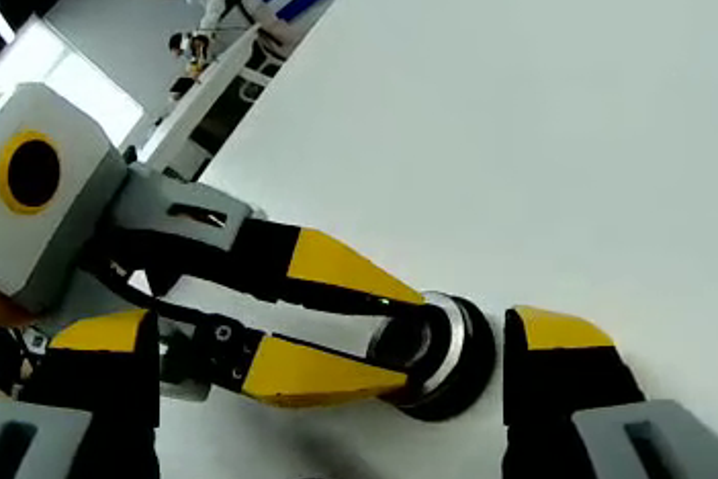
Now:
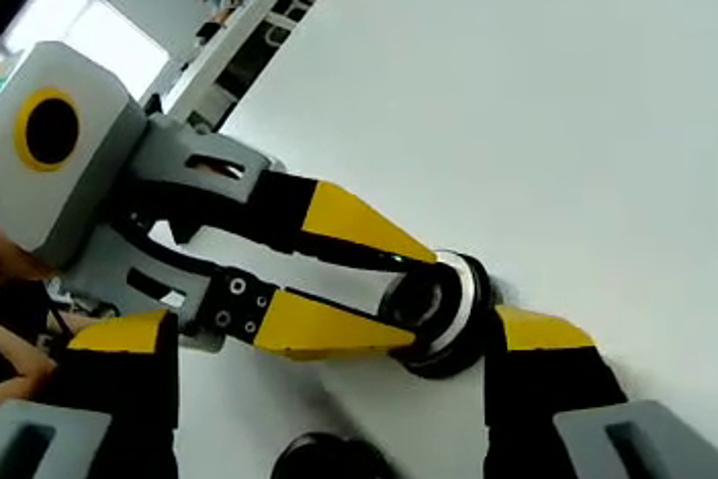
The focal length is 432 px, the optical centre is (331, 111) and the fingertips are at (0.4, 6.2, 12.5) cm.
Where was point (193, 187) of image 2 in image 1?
[175, 235]
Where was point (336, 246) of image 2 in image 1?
[322, 291]
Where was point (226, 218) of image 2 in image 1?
[208, 266]
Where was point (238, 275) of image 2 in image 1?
[223, 322]
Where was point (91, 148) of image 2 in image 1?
[72, 192]
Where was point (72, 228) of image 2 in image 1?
[52, 273]
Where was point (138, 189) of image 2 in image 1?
[118, 237]
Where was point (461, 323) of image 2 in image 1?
[453, 361]
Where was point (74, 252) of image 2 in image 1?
[54, 299]
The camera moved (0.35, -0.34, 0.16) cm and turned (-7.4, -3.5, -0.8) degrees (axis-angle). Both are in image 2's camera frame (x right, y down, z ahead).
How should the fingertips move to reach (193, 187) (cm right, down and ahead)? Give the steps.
Same point in image 1: (175, 235)
Lens distortion: too large to triangulate
Depth by eye ≈ 16.0 cm
Right of the camera ≈ -5.4 cm
Down from the camera ≈ 2.9 cm
From the fingertips = (right, down, depth) − fingertips = (-5.4, 2.9, 16.0) − (0.4, 6.2, 12.5) = (-5.8, -3.3, 3.5) cm
Between the fingers? no
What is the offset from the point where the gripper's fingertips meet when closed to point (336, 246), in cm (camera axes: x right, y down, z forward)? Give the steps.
Same point in image 1: (322, 291)
Lens distortion: too large to triangulate
Depth by eye ≈ 14.3 cm
Right of the camera = (x − centre x) × depth ÷ focal length = (336 − 331) × 14.3 ÷ 432 = 0.2 cm
Down from the camera = (y − centre y) × depth ÷ focal length = (246 − 111) × 14.3 ÷ 432 = 4.5 cm
From the fingertips = (right, down, depth) − fingertips = (0.2, 4.5, 14.3) − (0.4, 6.2, 12.5) = (-0.2, -1.7, 1.8) cm
Between the fingers? no
